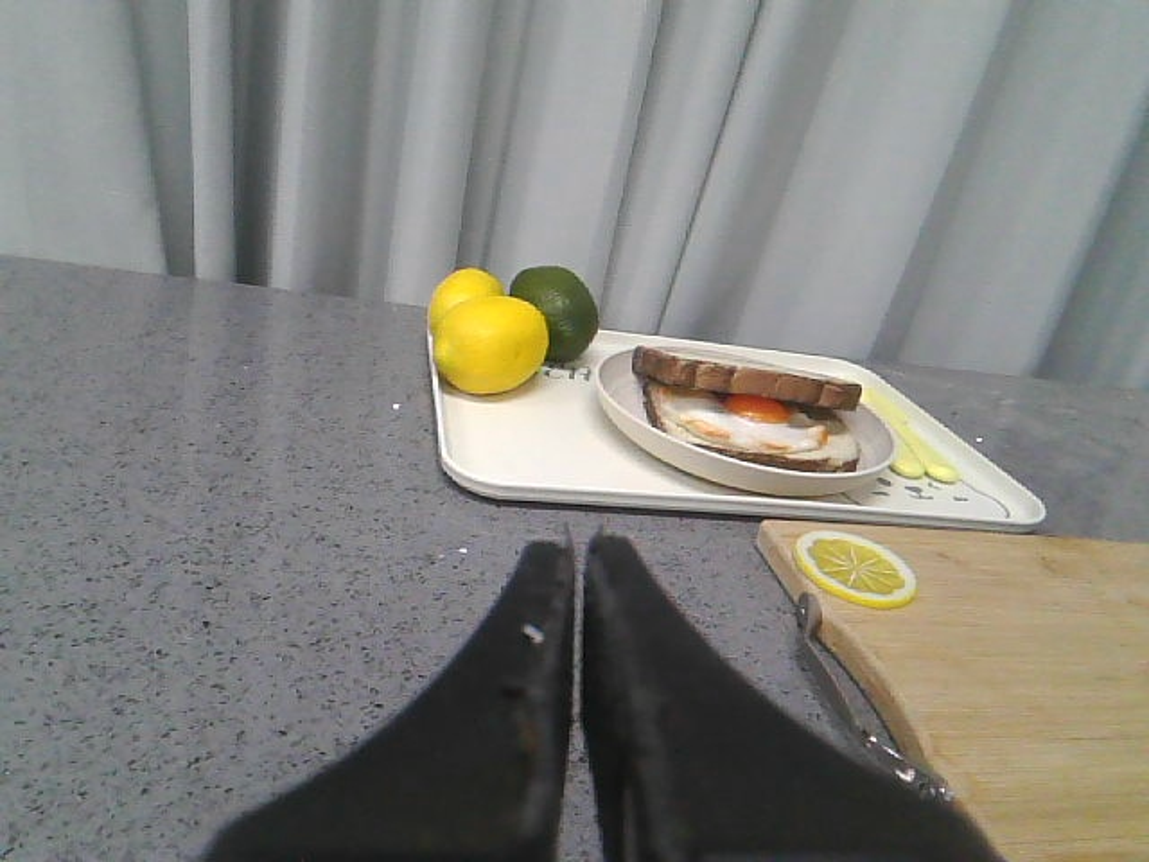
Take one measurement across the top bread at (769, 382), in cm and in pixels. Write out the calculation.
Physical size ≈ 14.8 cm
Edges: (633, 362), (858, 395)
Apparent size = √((858 − 633)² + (395 − 362)²) = 227 px
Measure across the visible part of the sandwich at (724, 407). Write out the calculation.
Physical size ≈ 13.7 cm
Edges: (644, 394), (847, 428)
Apparent size = √((847 − 644)² + (428 − 394)²) = 206 px
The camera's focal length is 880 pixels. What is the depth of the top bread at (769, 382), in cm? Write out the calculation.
Distance from the camera = focal length × physical size / apparent size = 880 × 14.8 / 227 = 57.4 cm
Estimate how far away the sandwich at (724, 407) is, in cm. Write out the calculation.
Distance from the camera = focal length × physical size / apparent size = 880 × 13.7 / 206 = 58.5 cm
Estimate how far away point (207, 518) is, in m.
0.403
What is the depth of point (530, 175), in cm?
73.3
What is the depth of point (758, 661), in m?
0.379
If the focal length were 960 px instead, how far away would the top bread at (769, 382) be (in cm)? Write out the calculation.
Distance from the camera = focal length × physical size / apparent size = 960 × 14.8 / 227 = 62.6 cm
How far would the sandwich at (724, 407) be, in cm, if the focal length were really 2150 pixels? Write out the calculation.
Distance from the camera = focal length × physical size / apparent size = 2150 × 13.7 / 206 = 143.0 cm
